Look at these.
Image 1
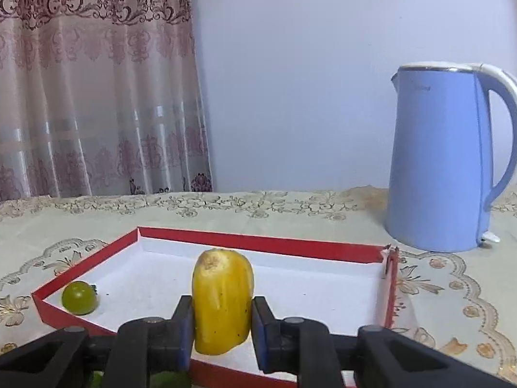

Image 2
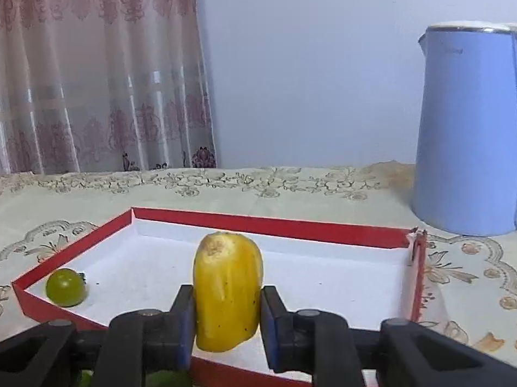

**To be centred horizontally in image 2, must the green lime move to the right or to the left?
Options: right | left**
right

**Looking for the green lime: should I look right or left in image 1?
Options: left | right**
left

